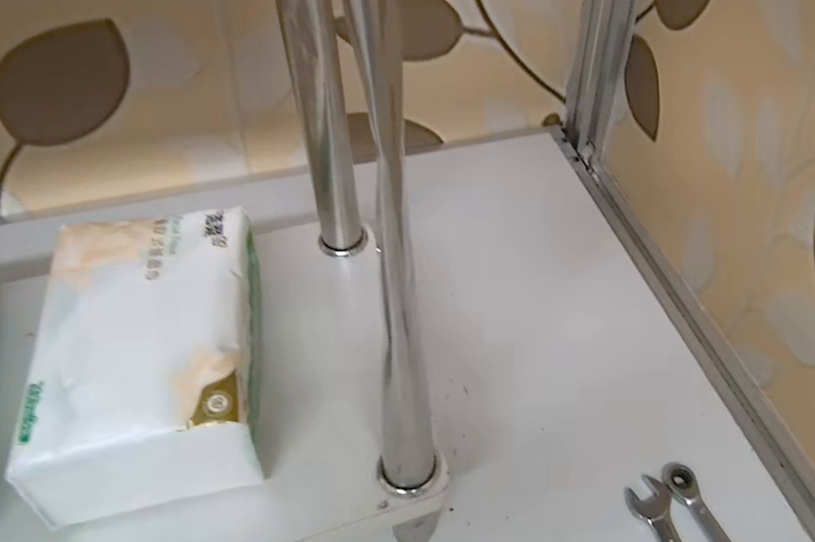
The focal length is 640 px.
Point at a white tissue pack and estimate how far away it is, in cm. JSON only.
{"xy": [141, 385], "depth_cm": 26.9}
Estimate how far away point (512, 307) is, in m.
0.490
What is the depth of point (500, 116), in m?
0.617
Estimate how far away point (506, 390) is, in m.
0.442
